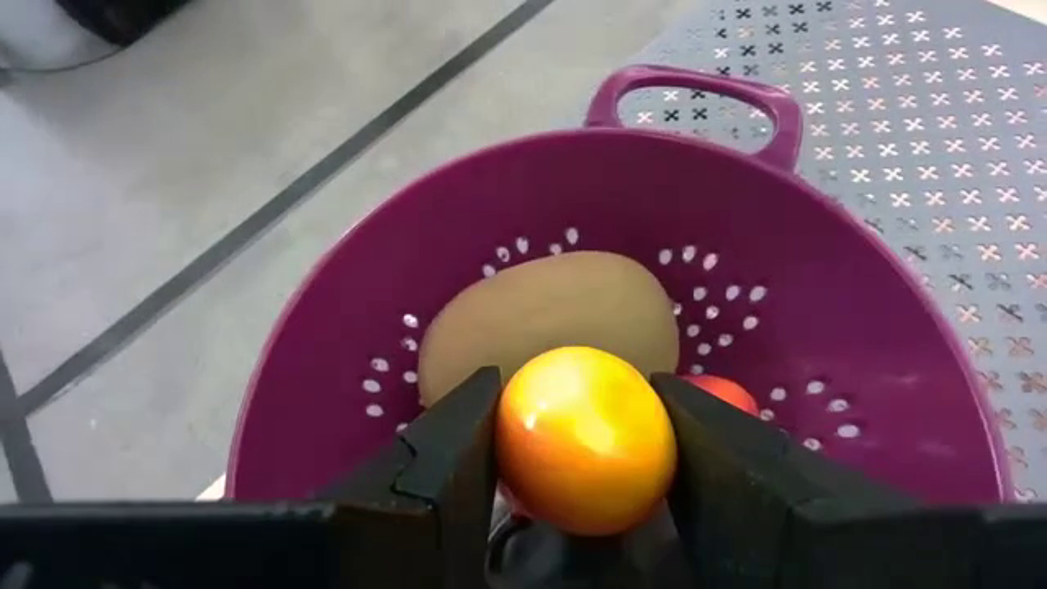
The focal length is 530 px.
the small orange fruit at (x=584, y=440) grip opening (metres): 0.027
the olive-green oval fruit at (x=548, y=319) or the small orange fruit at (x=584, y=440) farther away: olive-green oval fruit
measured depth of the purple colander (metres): 0.135
